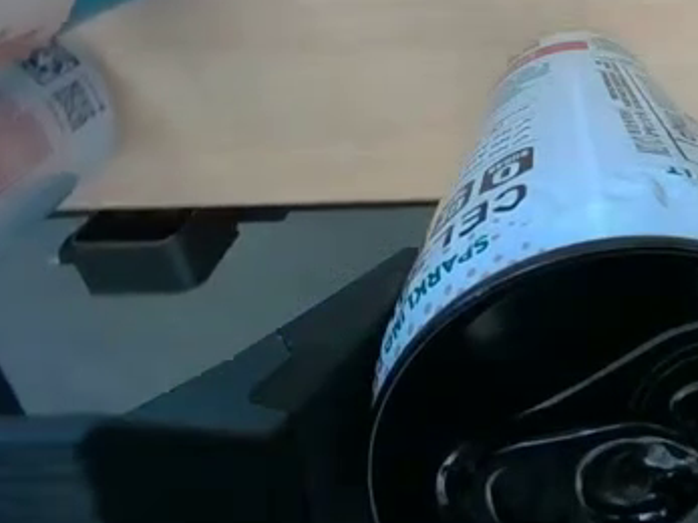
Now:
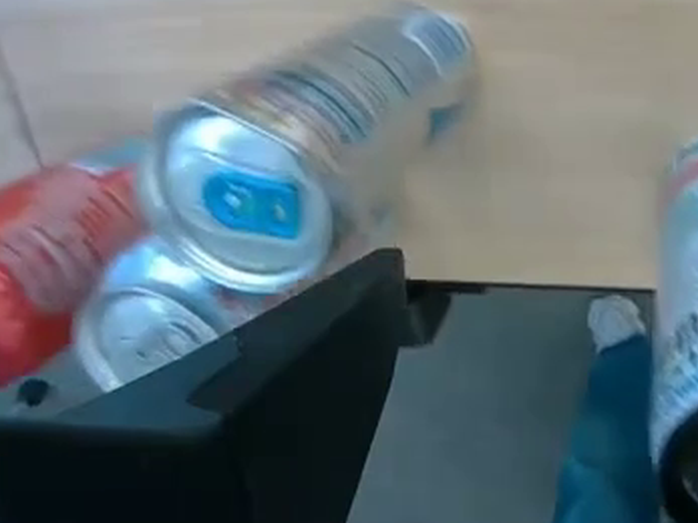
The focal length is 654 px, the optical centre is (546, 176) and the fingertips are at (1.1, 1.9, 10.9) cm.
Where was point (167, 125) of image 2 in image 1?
out of view
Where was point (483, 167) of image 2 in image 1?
[230, 43]
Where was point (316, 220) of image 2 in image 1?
out of view
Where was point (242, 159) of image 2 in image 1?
out of view
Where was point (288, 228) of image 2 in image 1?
out of view
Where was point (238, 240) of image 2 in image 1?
out of view
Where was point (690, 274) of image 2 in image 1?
[486, 144]
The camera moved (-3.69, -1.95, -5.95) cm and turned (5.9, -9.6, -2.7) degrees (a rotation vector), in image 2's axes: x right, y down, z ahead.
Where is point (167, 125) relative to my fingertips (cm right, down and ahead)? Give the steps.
Same point in image 1: out of view, so can't triangulate
Depth by eye ≈ 16.9 cm
Right of the camera = (x - centre x) × depth / focal length = (167 - 546) × 16.9 / 654 = -9.8 cm
Down from the camera = (y - centre y) × depth / focal length = (125 - 176) × 16.9 / 654 = -1.3 cm
Offset = (right, down, depth) - fingertips = (-9.8, -1.3, 16.9) - (1.1, 1.9, 10.9) = (-10.9, -3.2, 6.0) cm
If I closed now, would that point be between the fingertips? no
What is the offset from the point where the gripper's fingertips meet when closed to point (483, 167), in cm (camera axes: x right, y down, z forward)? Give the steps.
Same point in image 1: (230, 43)
Lens distortion: small
Corrected for the turn = (230, 43) rotated by (-5.9, 9.6, 2.7) degrees = (364, 107)
Disparity in x = 364 - 483 = -119 px
Pixels from centre = 364 - 546 = -182 px
Depth = (focal length × move right - pixels from centre × move ahead) / disparity = (654 × (-3.69) - (-182) × (-5.95)) / (-119) = (-2413.26 - 1082.9) / (-119) = -3496.16 / (-119) = 29.4 cm
Right of the camera = (x - centre x) × depth / focal length = (483 - 546) × 29.4 / 654 = -2.8 cm
Down from the camera = (y - centre y) × depth / focal length = (167 - 176) × 29.4 / 654 = -0.4 cm
Offset = (right, down, depth) - fingertips = (-2.8, -0.4, 29.4) - (1.1, 1.9, 10.9) = (-3.9, -2.3, 18.5) cm
If I closed now, would that point be between the fingertips? no
